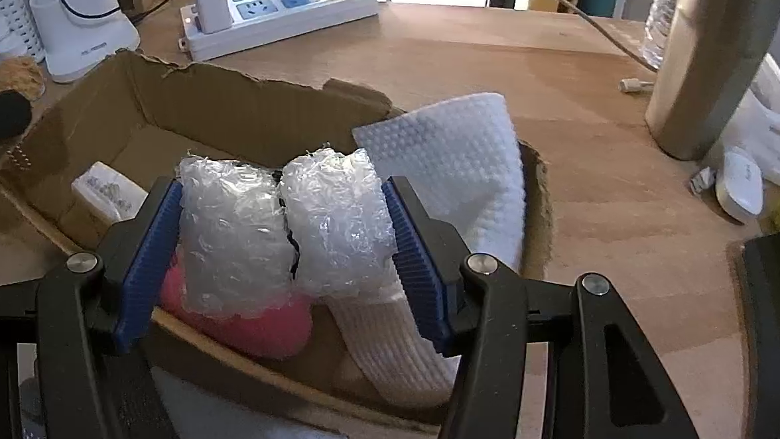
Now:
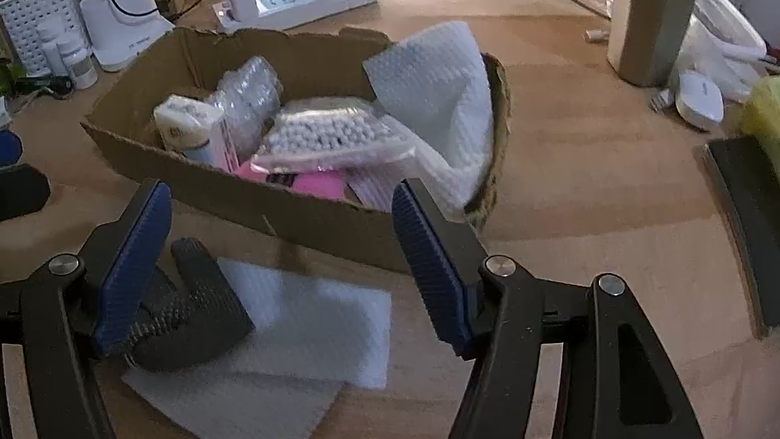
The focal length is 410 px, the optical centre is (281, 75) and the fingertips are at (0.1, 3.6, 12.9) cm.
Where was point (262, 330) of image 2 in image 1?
out of view
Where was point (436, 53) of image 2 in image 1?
[455, 136]
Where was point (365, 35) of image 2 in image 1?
[357, 94]
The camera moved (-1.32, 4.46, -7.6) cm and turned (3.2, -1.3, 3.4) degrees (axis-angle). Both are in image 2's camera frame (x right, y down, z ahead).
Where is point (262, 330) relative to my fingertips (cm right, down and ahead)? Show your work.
Match in image 1: out of view, so can't triangulate
Estimated depth ≈ 18.3 cm
Right of the camera ≈ -1.0 cm
Down from the camera ≈ 13.3 cm
Offset = (right, down, depth) − fingertips = (-1.0, 13.3, 18.3) − (0.1, 3.6, 12.9) = (-1.1, 9.7, 5.4) cm
Would the fingertips close on that exact spot? no
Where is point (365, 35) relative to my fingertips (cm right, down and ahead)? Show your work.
Match in image 1: (357, 94)
Lens distortion: small
Without the rotation = (357, 94) rotated by (-3.2, 1.3, -3.4) degrees = (369, 112)
Shift in y = 112 − 35 = 77 px
Pixels from centre = 112 − 75 = 37 px
Depth = (focal length × move down − pixels from centre × move ahead) / shift = (410 × 4.46 − 37 × (-7.6)) / 77 = (1828.6 − (-281.2)) / 77 = 2109.8 / 77 = 27.4 cm
Right of the camera = (x − centre x) × depth / focal length = (365 − 281) × 27.4 / 410 = 5.6 cm
Down from the camera = (y − centre y) × depth / focal length = (35 − 75) × 27.4 / 410 = -2.7 cm
Offset = (right, down, depth) − fingertips = (5.6, -2.7, 27.4) − (0.1, 3.6, 12.9) = (5.5, -6.3, 14.5) cm
Would the fingertips close on that exact spot? no
